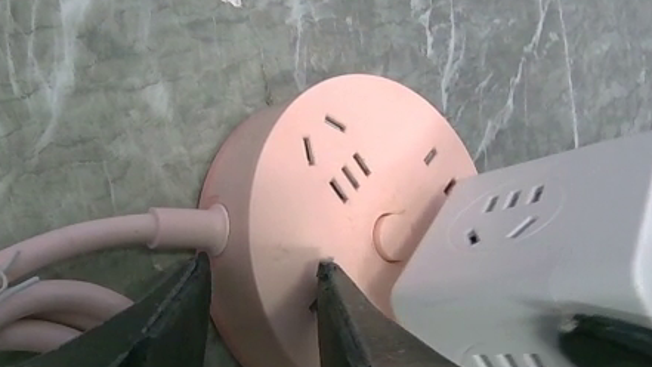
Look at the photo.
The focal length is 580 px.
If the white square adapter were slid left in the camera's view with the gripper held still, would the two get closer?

yes

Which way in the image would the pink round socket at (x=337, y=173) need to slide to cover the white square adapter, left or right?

right

